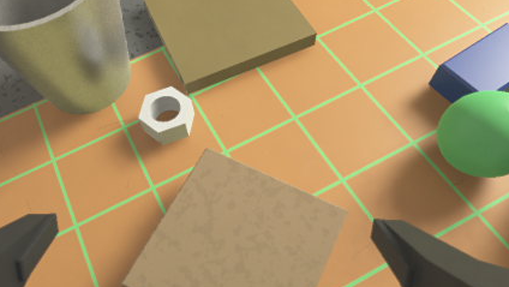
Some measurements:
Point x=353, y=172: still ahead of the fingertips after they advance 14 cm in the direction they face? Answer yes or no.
no
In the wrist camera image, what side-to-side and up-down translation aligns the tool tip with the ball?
11.3 cm to the right and 1.9 cm up in the end effector's frame.
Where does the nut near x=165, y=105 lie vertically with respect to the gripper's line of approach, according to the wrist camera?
Approximately 1.5 cm up.
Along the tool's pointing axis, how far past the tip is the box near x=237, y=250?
That'd be 2.4 cm.
